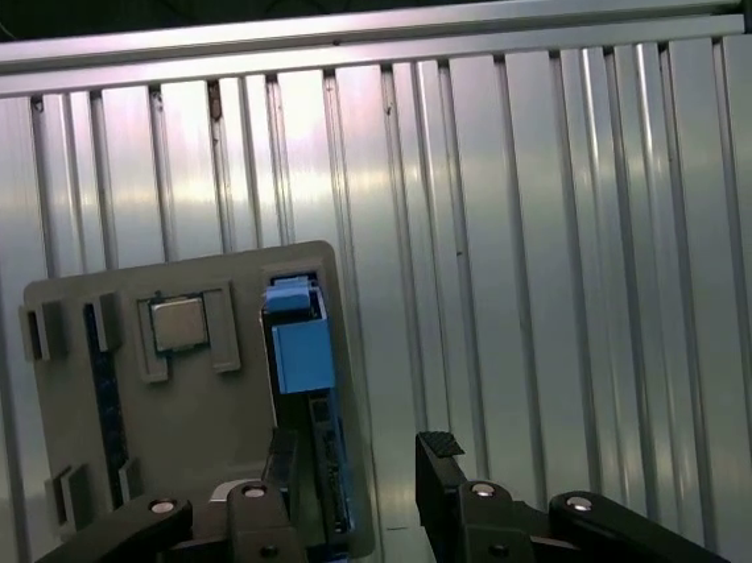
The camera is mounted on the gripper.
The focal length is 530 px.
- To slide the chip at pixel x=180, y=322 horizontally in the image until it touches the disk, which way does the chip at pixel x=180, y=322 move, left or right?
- Right.
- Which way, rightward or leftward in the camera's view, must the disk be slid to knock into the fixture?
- Leftward.
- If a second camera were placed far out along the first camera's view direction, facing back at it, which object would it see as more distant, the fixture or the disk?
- The disk.
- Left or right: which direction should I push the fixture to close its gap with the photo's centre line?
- Right.
